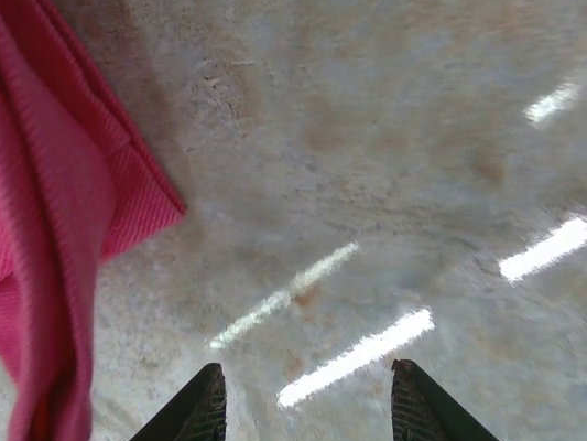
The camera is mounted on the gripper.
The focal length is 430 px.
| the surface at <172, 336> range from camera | 14 cm |
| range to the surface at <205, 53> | 10 cm |
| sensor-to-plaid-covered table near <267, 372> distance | plaid-covered table not found |
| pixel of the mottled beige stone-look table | <438, 127> |
